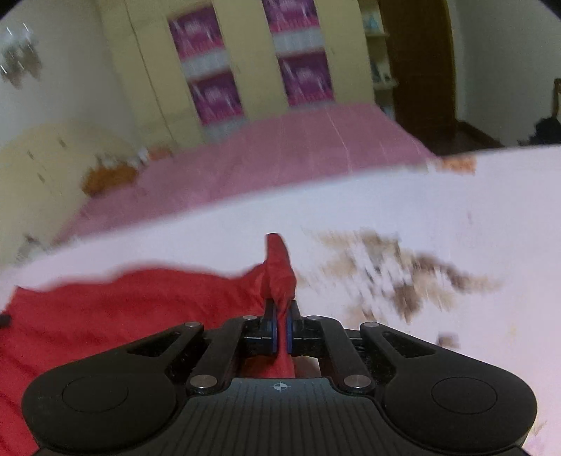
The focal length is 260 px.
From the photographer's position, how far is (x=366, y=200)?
10.92 inches

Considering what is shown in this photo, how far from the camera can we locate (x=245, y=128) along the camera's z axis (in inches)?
61.62

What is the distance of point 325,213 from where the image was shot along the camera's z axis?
0.28 meters

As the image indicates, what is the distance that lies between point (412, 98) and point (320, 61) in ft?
3.89

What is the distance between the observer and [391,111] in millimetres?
2291

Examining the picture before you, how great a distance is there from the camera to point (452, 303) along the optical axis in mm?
163

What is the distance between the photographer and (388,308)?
178 millimetres

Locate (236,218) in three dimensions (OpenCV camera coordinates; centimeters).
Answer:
(-5.5, -2.8, 30.9)

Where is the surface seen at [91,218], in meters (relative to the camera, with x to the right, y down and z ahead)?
(-1.030, -0.125, 1.139)

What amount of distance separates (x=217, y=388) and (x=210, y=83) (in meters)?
2.21

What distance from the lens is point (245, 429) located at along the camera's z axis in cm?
4.4

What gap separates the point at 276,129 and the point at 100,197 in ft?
3.72

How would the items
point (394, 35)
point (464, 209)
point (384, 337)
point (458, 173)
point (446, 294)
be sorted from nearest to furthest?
point (384, 337), point (446, 294), point (464, 209), point (458, 173), point (394, 35)

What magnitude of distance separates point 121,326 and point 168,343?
115mm

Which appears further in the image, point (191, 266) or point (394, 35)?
point (394, 35)

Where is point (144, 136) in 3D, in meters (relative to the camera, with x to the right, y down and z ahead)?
(-1.247, -0.954, 2.001)

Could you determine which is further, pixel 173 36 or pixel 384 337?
pixel 173 36

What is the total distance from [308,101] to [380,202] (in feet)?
6.37

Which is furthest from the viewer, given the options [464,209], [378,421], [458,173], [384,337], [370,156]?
[370,156]

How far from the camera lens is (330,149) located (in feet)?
3.33

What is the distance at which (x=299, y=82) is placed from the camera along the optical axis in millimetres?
1777

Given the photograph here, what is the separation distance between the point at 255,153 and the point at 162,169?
66.7cm

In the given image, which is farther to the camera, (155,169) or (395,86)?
(395,86)
